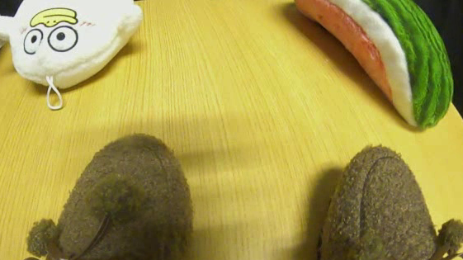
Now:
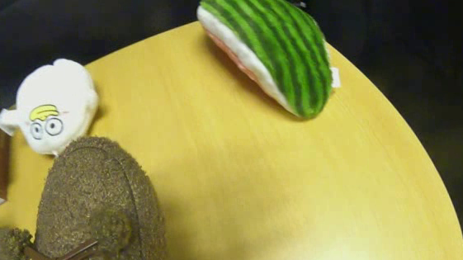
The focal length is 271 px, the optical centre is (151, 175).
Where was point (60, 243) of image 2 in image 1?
moved
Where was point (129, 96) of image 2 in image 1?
[178, 40]
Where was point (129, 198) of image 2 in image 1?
moved
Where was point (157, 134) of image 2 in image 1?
[219, 89]
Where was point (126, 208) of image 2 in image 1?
moved
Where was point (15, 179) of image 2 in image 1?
out of view
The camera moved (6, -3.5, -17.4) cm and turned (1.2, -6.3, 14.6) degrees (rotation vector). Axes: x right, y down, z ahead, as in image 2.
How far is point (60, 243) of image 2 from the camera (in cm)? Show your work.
Same point in image 1: it moved, so can't triangulate
Estimated depth ≈ 12.2 cm
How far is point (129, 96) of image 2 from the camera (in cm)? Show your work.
Same point in image 1: (178, 40)
Lens distortion: too large to triangulate
Estimated depth ≈ 49.1 cm
